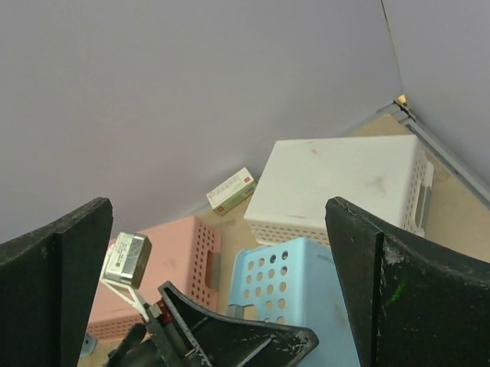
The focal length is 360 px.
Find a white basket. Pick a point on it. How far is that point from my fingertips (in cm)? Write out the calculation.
Where the fingertips would meet: at (218, 205), depth ≈ 15.0 cm
White basket: at (382, 173), depth ≈ 57.0 cm
Ahead = object depth - fingertip depth = 57.0 - 15.0 = 42.0 cm
Right of the fingertips ≈ 25.6 cm
Down from the fingertips ≈ -0.5 cm
Total distance = sqrt(ahead^2 + right^2 + down^2) = sqrt(42.0^2 + 25.6^2 + (-0.5)^2) = 49.2 cm
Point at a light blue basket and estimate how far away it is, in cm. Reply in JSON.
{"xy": [287, 279], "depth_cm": 31.6}
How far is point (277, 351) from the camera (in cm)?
26.1
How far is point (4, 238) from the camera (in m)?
0.864
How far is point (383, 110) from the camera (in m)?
0.784
